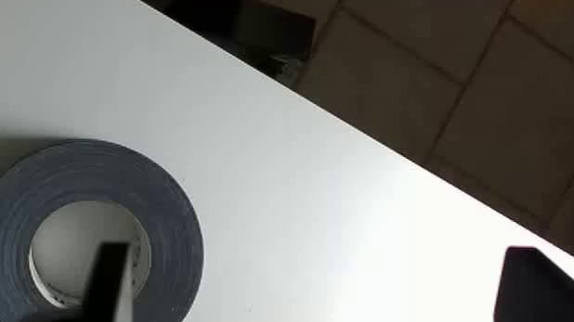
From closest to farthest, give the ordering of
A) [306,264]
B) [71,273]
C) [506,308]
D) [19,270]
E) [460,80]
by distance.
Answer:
[506,308] → [19,270] → [71,273] → [306,264] → [460,80]

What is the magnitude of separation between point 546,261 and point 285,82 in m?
1.17

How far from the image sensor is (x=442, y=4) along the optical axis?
4.678 feet

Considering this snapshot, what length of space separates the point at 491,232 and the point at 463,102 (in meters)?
0.91

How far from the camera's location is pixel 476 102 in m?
1.46

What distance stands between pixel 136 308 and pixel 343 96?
965 millimetres

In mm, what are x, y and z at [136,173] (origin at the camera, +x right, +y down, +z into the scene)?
(-103, 8, 456)

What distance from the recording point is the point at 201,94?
0.50m

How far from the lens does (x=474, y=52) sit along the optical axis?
4.754 ft

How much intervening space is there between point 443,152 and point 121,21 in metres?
1.05

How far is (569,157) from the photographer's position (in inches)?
59.91

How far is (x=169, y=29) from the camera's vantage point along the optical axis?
49.1 centimetres

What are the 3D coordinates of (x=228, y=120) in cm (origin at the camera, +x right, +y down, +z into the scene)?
(-4.4, -3.0, 50.5)

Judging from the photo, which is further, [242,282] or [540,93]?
[540,93]

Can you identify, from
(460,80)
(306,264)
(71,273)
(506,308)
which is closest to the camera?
(506,308)

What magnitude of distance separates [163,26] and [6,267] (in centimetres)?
20.3

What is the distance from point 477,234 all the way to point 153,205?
269 mm

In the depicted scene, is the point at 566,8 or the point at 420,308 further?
the point at 566,8

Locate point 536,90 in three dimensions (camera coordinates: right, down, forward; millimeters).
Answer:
(497, -141, 1492)

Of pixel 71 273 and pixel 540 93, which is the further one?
pixel 540 93

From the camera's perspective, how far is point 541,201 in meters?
1.51

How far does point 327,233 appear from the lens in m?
0.53

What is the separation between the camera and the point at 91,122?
1.556 feet
